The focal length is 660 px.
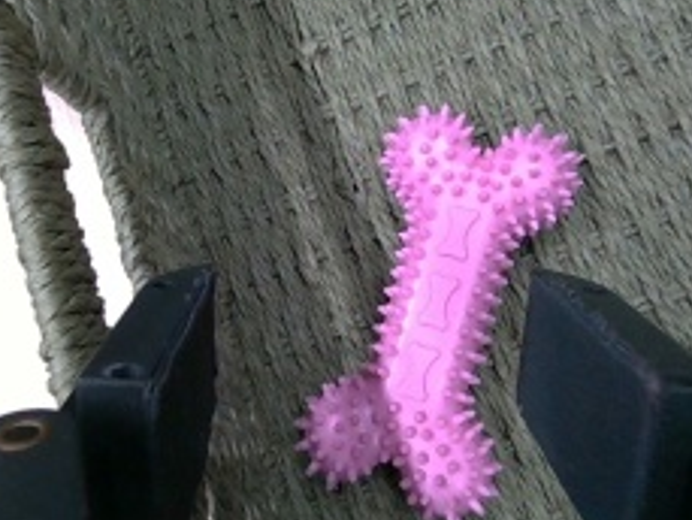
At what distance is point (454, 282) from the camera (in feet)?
0.61

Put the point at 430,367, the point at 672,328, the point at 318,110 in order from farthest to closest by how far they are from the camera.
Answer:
1. the point at 318,110
2. the point at 672,328
3. the point at 430,367

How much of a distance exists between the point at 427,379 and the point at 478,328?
2.1cm

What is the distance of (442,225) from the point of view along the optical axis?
0.629ft

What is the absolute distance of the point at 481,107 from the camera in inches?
8.87

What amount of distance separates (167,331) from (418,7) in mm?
189

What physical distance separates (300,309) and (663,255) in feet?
0.38

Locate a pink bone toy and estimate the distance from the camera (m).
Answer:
(442, 312), 0.186 m

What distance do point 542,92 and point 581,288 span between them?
144 mm

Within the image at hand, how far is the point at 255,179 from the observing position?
230 millimetres

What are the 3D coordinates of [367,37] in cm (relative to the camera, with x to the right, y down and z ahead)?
(0.7, -7.9, 23.5)

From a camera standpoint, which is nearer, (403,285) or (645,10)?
(403,285)

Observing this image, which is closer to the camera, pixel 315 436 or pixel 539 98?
pixel 315 436

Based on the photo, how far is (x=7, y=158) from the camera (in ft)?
0.37

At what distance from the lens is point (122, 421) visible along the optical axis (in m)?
0.07

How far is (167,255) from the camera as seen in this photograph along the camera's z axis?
7.13 inches

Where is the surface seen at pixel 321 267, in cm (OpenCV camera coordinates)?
(-0.8, 0.3, 22.3)

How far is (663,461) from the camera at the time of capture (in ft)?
0.24
